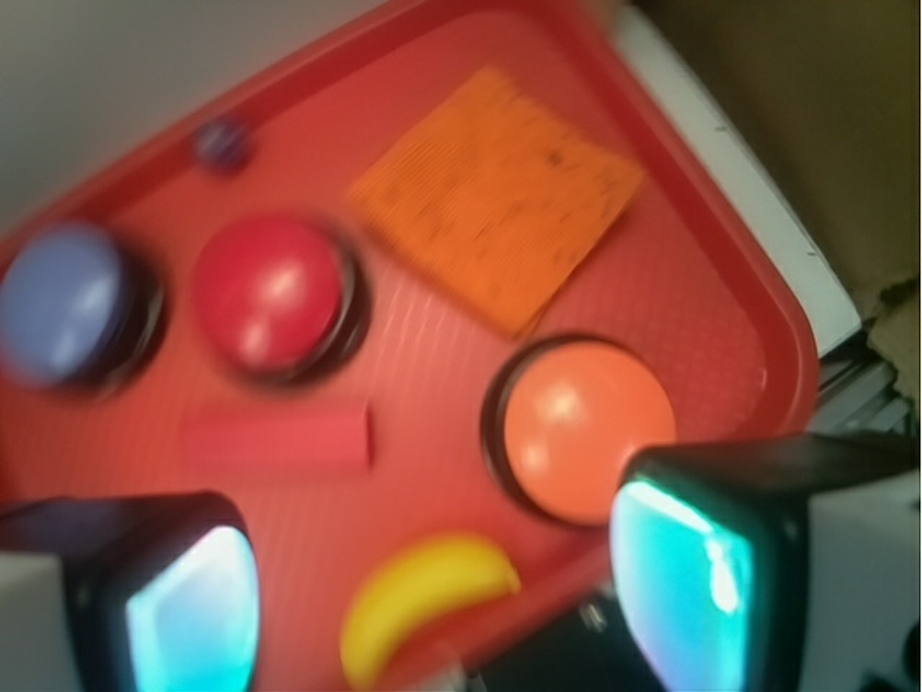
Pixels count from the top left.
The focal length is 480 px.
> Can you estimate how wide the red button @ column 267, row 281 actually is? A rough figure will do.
Looks like 7 cm.
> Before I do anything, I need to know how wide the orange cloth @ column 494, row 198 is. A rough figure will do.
I'd say 10 cm.
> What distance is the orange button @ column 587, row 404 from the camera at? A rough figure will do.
I'd say 20 cm.
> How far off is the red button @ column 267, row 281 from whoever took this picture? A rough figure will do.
Approximately 21 cm.
